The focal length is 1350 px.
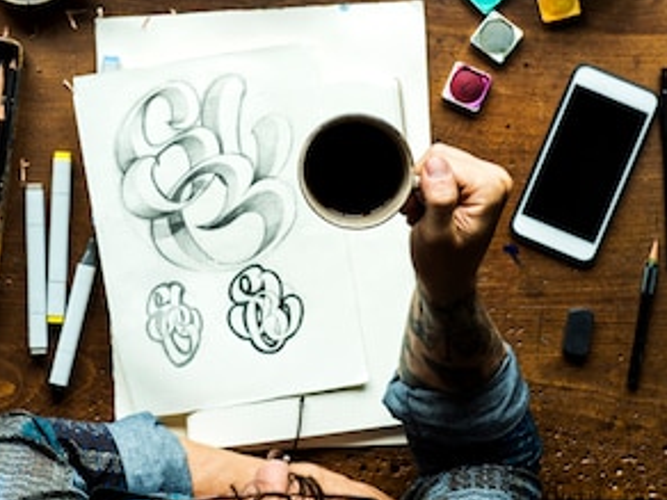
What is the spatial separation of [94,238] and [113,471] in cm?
24

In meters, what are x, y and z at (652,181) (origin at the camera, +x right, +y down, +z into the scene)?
(0.32, -0.07, 1.35)

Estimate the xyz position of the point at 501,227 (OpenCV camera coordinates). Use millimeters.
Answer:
(167, -23, 1342)

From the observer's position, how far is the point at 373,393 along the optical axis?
1.35 metres

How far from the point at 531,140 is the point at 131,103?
1.32ft

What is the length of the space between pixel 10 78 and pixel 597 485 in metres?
0.71

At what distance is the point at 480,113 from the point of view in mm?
1344

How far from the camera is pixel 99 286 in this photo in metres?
1.34

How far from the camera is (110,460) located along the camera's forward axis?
1.23 meters

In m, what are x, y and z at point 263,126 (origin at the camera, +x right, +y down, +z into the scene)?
(-0.07, -0.12, 1.34)

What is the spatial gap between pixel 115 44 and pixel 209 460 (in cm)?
42

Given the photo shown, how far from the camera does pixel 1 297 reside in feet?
4.39

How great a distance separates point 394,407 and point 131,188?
35 cm

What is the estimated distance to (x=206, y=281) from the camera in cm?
134

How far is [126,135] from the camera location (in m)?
1.34

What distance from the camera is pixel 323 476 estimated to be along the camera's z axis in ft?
4.16

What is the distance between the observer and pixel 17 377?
1.34m

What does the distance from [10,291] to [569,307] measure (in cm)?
56
